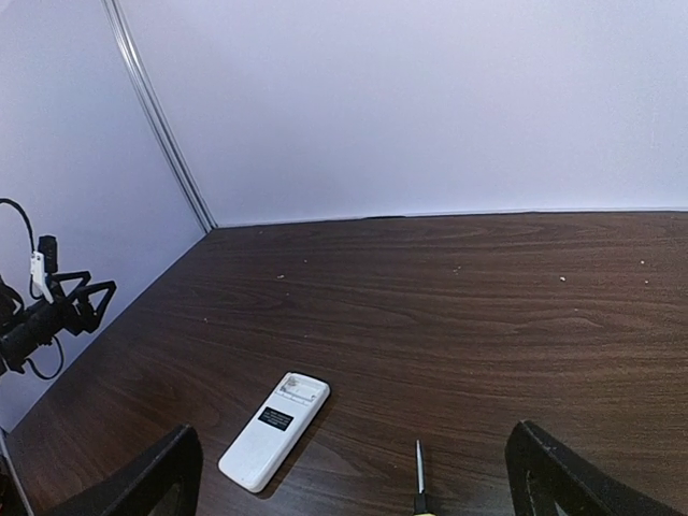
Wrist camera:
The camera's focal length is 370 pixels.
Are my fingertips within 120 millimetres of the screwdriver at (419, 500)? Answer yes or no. No.
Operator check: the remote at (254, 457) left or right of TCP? Left.
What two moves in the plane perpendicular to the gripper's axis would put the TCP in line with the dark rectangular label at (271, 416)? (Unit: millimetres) Left: 77 millimetres, down: 184 millimetres.
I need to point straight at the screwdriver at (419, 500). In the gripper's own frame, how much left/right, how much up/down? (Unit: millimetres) Right: 50 millimetres, down: 169 millimetres.
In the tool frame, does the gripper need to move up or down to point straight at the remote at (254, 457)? Down.
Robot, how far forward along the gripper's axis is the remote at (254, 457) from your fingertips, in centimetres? ~12.7 centimetres.
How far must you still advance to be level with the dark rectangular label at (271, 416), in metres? ~0.171 metres.
